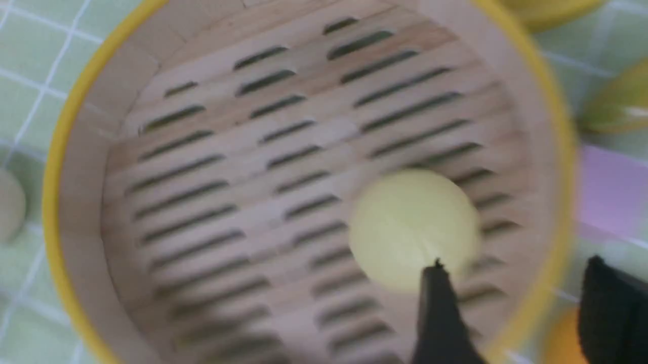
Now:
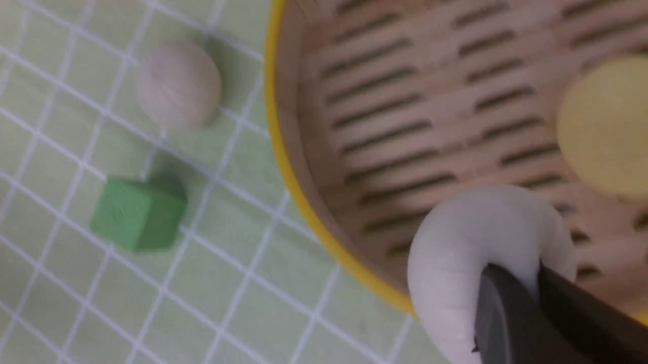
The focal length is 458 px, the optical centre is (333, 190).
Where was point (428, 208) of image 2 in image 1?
[244, 321]
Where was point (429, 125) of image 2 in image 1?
[241, 235]
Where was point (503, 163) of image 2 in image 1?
[313, 266]
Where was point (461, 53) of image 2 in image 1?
[270, 167]
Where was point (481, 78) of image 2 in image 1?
[289, 187]
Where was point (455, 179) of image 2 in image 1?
[269, 284]
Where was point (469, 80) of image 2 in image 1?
[278, 190]
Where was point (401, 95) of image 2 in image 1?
[212, 207]
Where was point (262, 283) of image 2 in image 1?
out of view
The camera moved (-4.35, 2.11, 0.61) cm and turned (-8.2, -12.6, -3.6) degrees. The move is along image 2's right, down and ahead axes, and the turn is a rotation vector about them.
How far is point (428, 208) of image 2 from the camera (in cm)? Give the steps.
Same point in image 1: (244, 321)
Lens distortion: small
With the camera's turn undone = (244, 321) rotated by (8.2, 12.6, 3.6) degrees = (341, 248)
Shift in x = 341 - 428 = -87 px
Pixels from centre = 341 - 333 = 8 px
Depth = (focal length × move right - pixels from centre × move ahead) / shift = (458 × (-4.35) - 8 × 0.61) / (-87) = (-1992.3 - 4.88) / (-87) = -1997.18 / (-87) = 23.0 cm
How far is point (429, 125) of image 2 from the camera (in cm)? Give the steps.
Same point in image 1: (241, 235)
Lens distortion: small
With the camera's turn undone = (241, 235) rotated by (8.2, 12.6, 3.6) degrees = (343, 166)
Shift in x = 343 - 429 = -86 px
Pixels from centre = 343 - 333 = 10 px
Depth = (focal length × move right - pixels from centre × move ahead) / shift = (458 × (-4.35) - 10 × 0.61) / (-86) = (-1992.3 - 6.1) / (-86) = -1998.4 / (-86) = 23.2 cm
